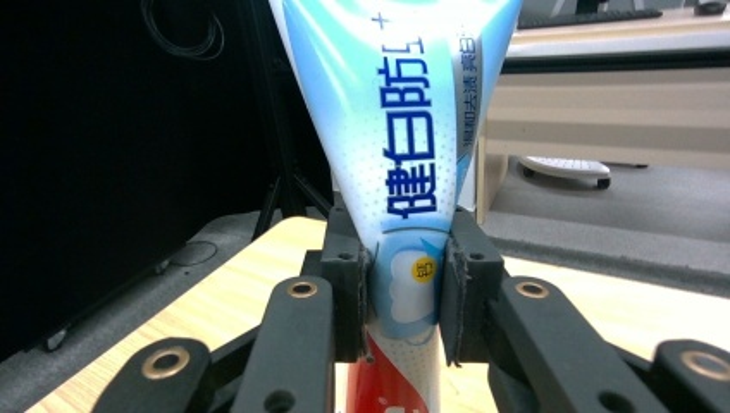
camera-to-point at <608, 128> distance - 126 cm
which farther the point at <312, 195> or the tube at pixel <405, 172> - the point at <312, 195>
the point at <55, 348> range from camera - 125 cm
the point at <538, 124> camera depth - 137 cm
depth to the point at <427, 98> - 8 cm
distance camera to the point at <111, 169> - 123 cm
